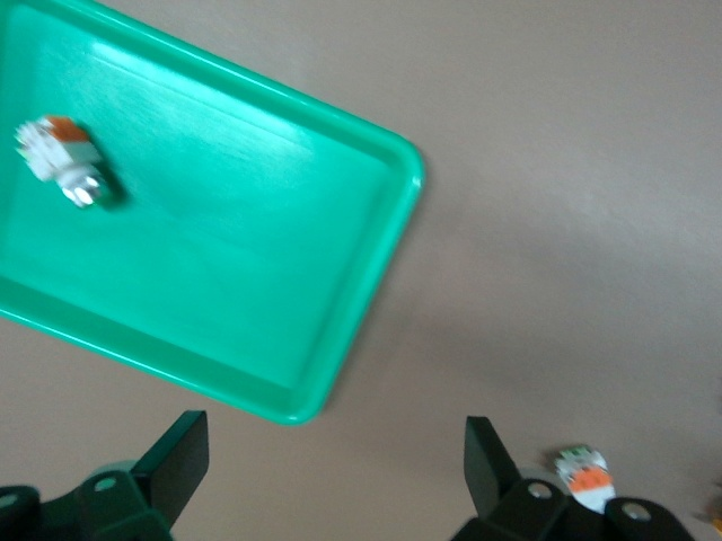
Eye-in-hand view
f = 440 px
Could you estimate how far the spot at pixel (x=367, y=251) is from the camera?
Options: 338mm | 81mm | 166mm
=> 338mm
The spot at pixel (x=584, y=79) closer than 700mm to the lens?
Options: No | Yes
=> Yes
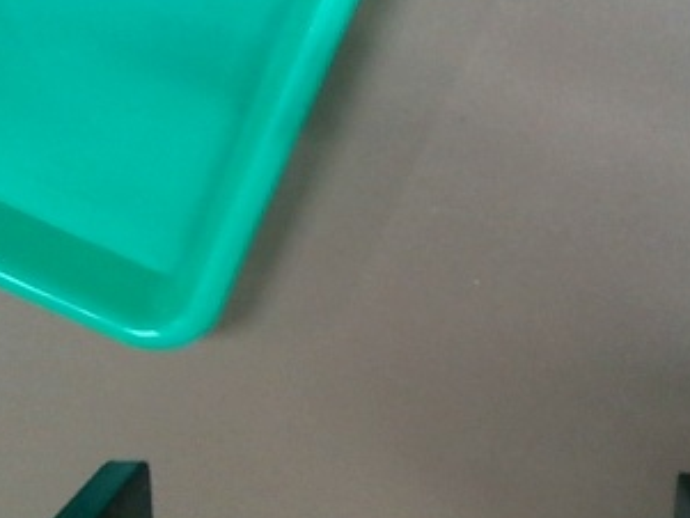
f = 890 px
Could you estimate how far the spot at pixel (x=484, y=239) is from the camera?
Options: 341mm | 181mm
=> 341mm
The spot at pixel (x=679, y=299) closer than 560mm to the lens?
Options: No | Yes
=> Yes
